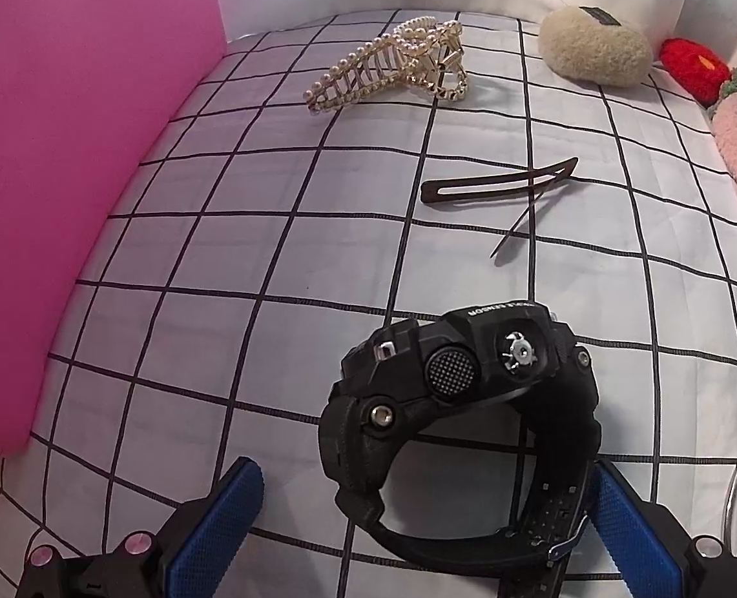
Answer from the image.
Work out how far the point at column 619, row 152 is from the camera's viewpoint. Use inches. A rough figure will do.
I'd say 6 inches.
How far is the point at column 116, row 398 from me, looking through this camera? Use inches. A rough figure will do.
It's 5 inches away.
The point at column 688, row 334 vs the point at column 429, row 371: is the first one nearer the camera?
No
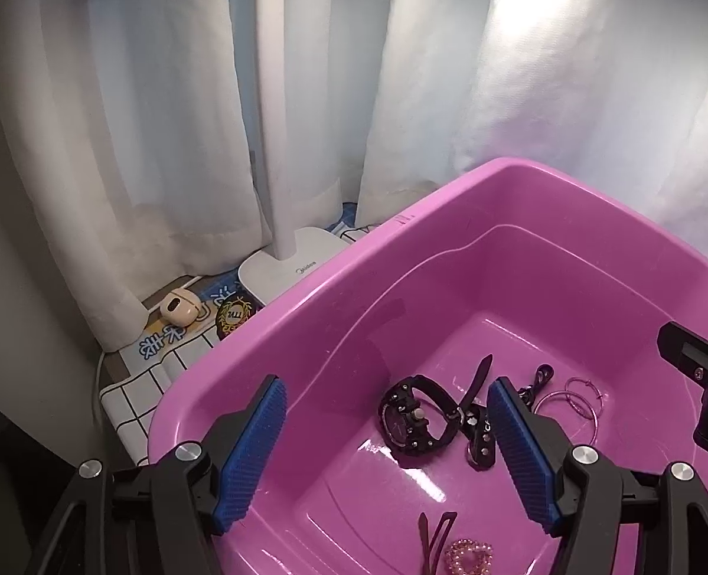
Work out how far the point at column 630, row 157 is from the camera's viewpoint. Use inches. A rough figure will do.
I'd say 10 inches.
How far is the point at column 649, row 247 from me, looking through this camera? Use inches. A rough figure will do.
It's 9 inches away.
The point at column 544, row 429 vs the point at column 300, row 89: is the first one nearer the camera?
Yes
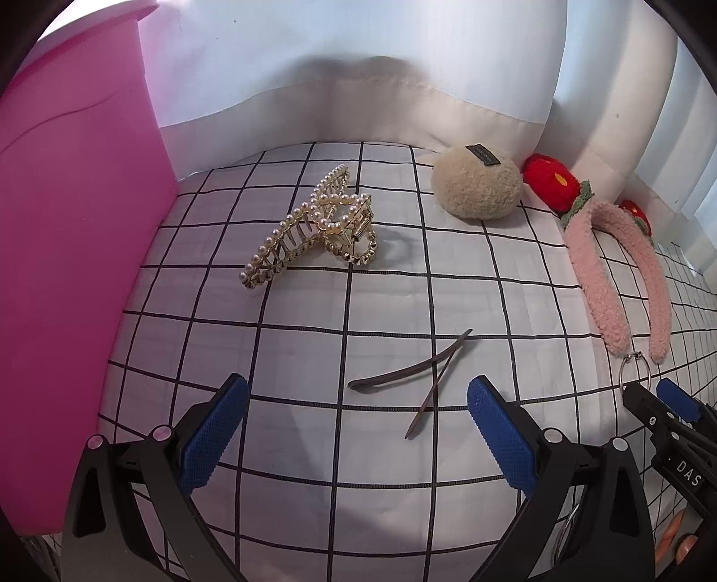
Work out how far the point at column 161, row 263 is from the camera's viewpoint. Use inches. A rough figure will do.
I'd say 7 inches.
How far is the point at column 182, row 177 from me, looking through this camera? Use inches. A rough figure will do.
It's 8 inches away.
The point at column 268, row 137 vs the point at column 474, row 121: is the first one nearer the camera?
No
